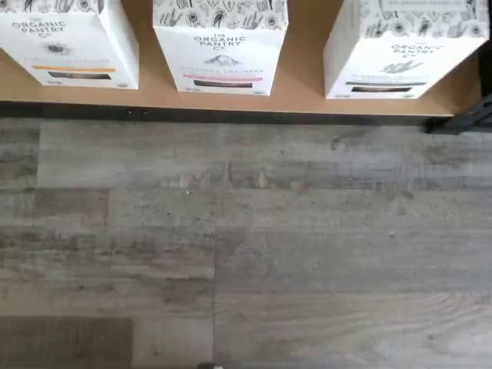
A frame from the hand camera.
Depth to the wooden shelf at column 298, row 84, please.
60.6 cm or so.
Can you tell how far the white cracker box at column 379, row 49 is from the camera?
The white cracker box at column 379, row 49 sits about 44.9 cm away.
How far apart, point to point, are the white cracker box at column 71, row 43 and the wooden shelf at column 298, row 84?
About 27.7 cm apart.
